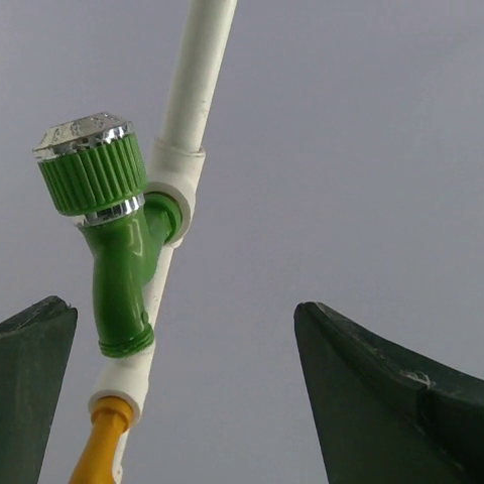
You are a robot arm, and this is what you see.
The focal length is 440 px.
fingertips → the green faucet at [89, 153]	6 cm
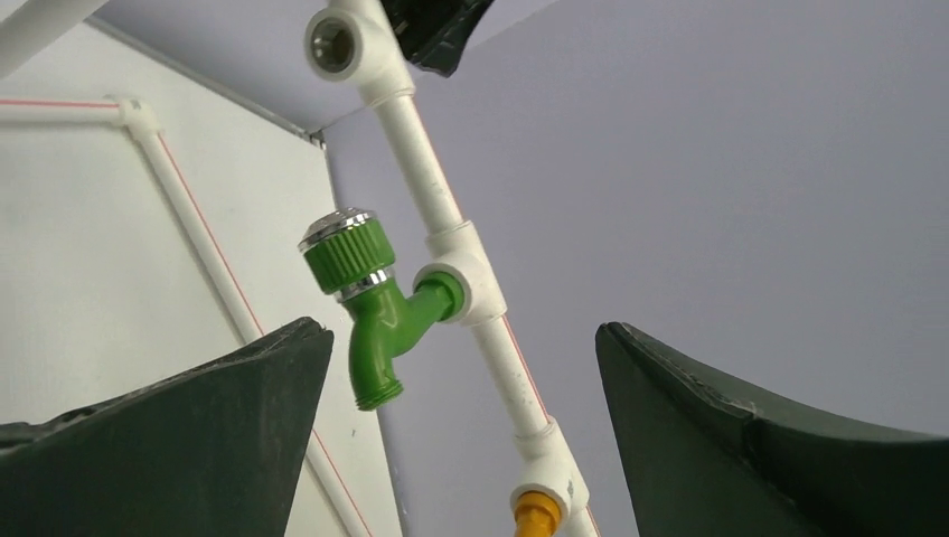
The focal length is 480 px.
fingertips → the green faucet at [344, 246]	8 cm
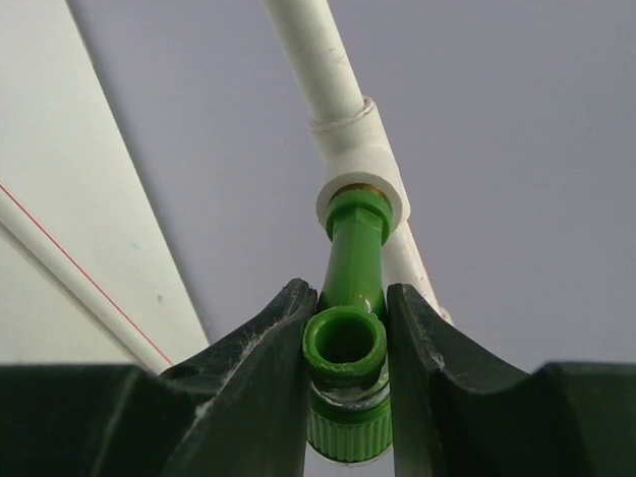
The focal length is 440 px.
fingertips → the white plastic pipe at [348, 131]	8 cm
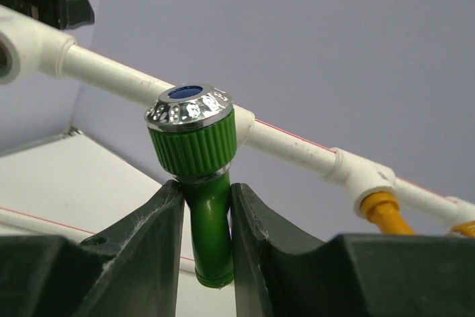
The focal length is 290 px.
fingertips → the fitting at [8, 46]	15 cm
